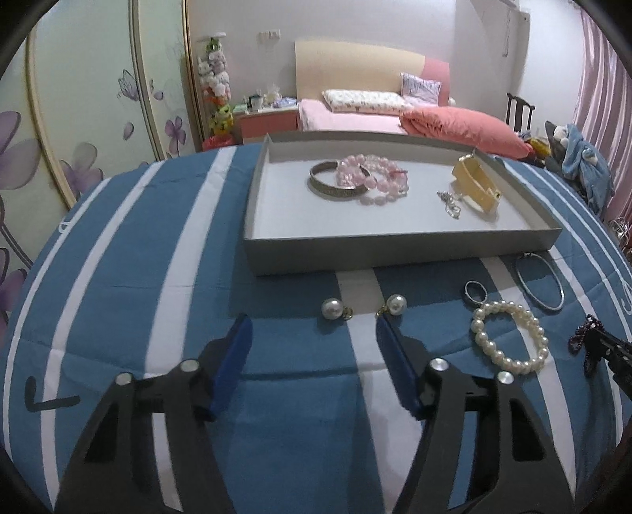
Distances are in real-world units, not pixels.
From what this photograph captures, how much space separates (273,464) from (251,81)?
7.384 feet

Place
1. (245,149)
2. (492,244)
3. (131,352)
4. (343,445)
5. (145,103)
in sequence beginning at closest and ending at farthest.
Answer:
(343,445), (131,352), (492,244), (245,149), (145,103)

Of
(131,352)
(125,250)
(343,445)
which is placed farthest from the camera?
(125,250)

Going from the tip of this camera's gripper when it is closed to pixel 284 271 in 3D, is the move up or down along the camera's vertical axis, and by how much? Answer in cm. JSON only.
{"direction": "up", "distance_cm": 2.6}

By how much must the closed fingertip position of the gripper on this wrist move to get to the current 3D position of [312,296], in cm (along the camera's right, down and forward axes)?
(-0.1, -1.0, 2.6)

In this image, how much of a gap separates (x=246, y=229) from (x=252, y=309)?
0.051 m

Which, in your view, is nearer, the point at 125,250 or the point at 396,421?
the point at 396,421

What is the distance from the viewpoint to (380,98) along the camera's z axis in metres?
1.538

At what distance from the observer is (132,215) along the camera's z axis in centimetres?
22.6

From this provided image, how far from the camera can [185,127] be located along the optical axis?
1483 mm

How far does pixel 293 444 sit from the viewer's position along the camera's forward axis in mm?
94

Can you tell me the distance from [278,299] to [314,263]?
0.109 ft

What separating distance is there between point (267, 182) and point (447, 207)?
0.195m

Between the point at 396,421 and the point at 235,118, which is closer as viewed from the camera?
the point at 396,421

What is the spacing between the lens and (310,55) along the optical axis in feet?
4.789

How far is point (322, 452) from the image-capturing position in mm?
92

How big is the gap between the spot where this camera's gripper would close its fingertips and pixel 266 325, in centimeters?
3.2

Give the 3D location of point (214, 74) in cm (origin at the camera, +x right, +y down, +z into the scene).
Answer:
(-77.4, -141.0, 135.1)

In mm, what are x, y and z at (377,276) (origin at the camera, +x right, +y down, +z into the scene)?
(44, 13, 167)

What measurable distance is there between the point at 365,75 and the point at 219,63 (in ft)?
3.939

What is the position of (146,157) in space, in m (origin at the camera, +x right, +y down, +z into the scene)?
(-0.942, -0.559, 1.026)

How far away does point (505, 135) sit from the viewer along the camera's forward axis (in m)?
0.914

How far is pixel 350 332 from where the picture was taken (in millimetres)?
139

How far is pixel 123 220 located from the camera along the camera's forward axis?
22.1cm

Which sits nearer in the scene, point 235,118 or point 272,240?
point 272,240

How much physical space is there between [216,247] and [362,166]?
18.1cm

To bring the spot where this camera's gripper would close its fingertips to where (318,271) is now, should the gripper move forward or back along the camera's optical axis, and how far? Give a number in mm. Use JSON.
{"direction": "forward", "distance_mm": 39}
